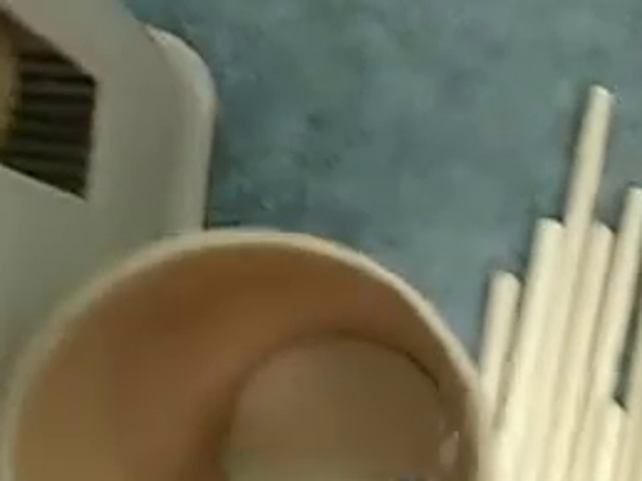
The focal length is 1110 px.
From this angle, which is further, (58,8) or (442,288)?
(442,288)

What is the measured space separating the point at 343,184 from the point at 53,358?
10.1 centimetres

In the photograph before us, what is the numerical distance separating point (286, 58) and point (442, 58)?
0.120 feet

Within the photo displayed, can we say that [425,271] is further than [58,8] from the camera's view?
Yes

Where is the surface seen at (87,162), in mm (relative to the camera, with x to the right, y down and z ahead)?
(-41, -14, 212)

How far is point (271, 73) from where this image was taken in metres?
0.27

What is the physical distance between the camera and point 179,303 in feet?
0.65

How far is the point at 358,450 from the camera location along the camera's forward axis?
0.25 metres

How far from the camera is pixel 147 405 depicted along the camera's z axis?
213mm

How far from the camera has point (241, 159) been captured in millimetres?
269

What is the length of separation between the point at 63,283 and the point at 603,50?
0.13 meters

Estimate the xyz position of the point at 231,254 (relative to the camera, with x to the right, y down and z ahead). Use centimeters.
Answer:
(-1.4, 0.2, 18.2)

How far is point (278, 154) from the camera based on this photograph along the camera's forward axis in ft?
0.88

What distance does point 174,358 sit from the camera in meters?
0.22

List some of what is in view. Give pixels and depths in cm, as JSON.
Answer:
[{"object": "cup", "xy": [182, 437], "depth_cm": 23.1}]

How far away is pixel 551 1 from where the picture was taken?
25.9cm

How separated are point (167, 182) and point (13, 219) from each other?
7.0 centimetres
